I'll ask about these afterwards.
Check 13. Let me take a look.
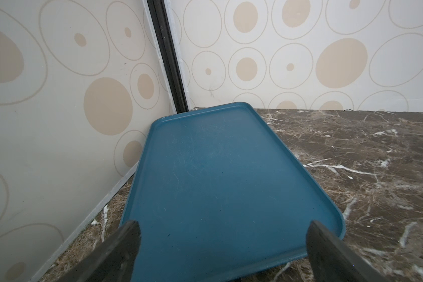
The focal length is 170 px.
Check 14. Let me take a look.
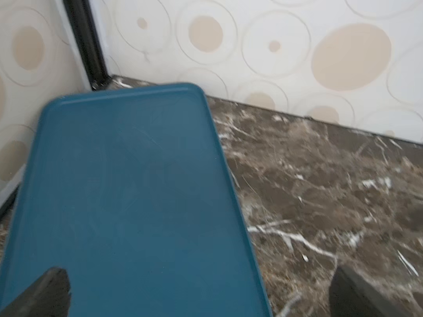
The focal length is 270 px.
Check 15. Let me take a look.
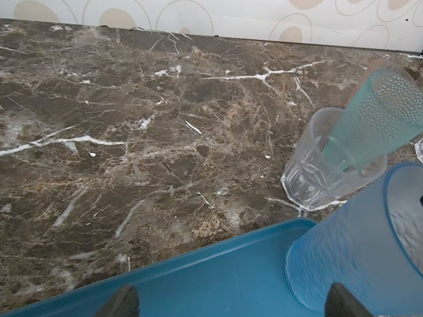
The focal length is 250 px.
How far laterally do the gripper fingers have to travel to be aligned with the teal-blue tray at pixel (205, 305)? 0.021 m to the left
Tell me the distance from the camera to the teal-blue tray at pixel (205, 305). 0.216 m
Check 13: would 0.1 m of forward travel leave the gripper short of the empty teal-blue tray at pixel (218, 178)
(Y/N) Y
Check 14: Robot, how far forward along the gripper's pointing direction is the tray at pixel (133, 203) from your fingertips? 0.209 m
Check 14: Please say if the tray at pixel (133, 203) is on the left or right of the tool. left
